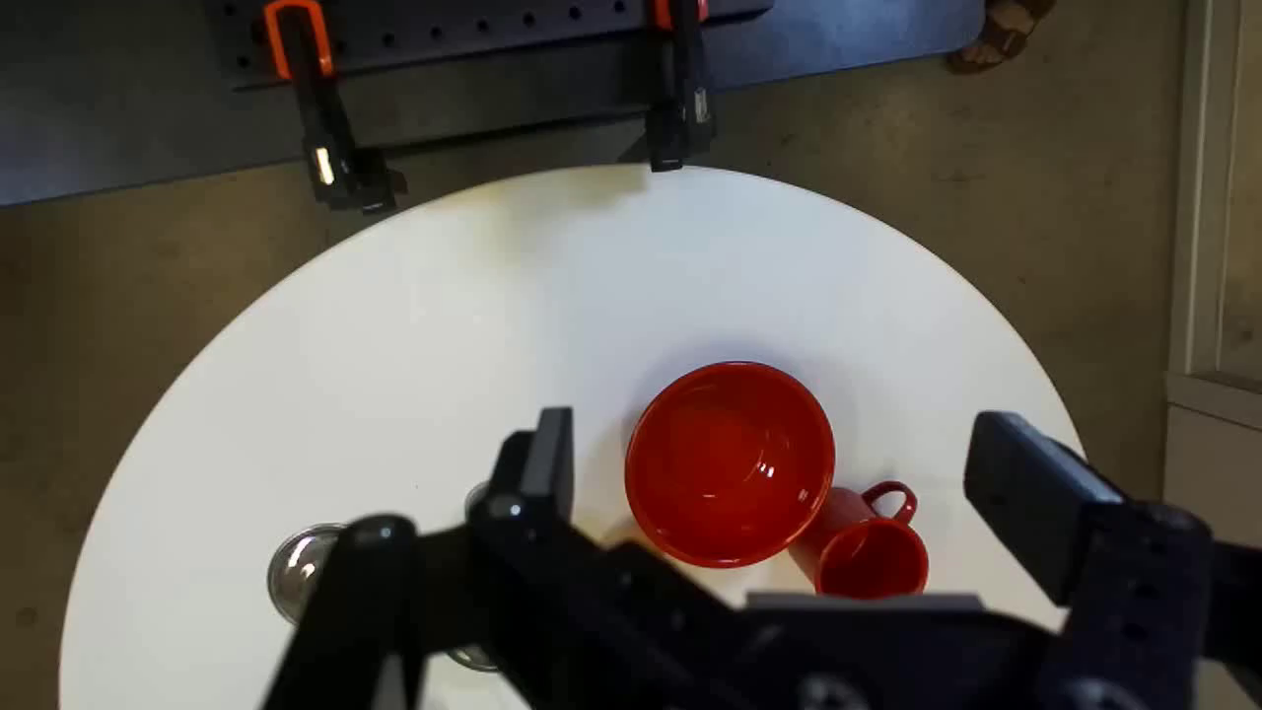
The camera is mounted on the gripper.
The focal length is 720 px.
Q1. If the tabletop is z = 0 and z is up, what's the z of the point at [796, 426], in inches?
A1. Its height is 1.3 inches.

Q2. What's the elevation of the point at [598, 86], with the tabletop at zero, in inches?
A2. It's 1.2 inches up.

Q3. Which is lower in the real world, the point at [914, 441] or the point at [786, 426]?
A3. The point at [914, 441] is lower.

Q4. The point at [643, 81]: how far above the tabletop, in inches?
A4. It's 1.4 inches up.

